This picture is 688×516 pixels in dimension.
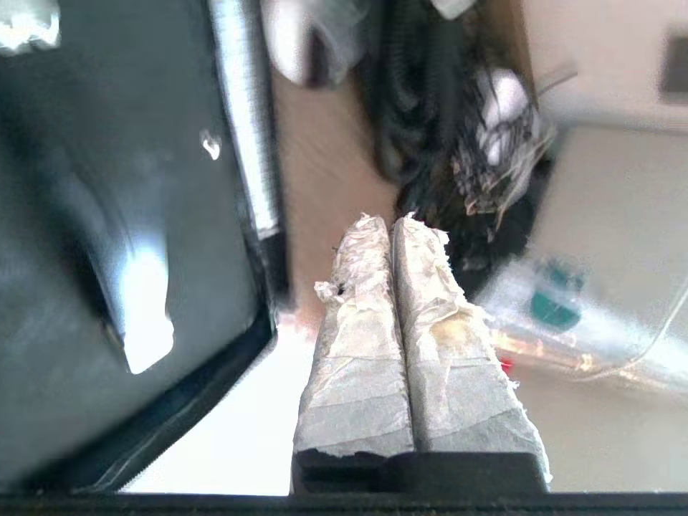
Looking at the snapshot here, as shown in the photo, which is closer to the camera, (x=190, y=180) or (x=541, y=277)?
(x=190, y=180)

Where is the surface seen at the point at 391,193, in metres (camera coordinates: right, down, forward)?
(0.077, -0.103, 0.737)

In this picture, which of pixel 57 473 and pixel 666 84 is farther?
pixel 666 84

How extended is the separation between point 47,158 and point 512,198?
3.115ft

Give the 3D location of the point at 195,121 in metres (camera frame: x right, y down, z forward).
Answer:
(-0.074, -0.068, 0.233)

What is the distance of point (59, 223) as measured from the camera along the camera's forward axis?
0.196 m

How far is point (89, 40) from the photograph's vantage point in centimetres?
18.4

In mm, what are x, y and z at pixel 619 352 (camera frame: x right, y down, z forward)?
(440, 150, 728)

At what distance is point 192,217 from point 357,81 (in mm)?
383

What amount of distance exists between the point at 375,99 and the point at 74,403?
18.75 inches

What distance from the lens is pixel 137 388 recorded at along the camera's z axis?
25.8cm

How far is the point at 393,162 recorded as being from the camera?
0.683m

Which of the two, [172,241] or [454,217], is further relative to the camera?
[454,217]

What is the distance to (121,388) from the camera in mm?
249

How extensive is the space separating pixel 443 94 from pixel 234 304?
1.523ft

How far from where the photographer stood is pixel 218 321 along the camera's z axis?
0.292m

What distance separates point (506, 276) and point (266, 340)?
0.560 m

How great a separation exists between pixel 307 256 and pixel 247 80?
0.373 m

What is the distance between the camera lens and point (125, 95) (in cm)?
20.2

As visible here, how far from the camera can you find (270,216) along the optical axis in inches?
11.57

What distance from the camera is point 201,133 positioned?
0.784ft
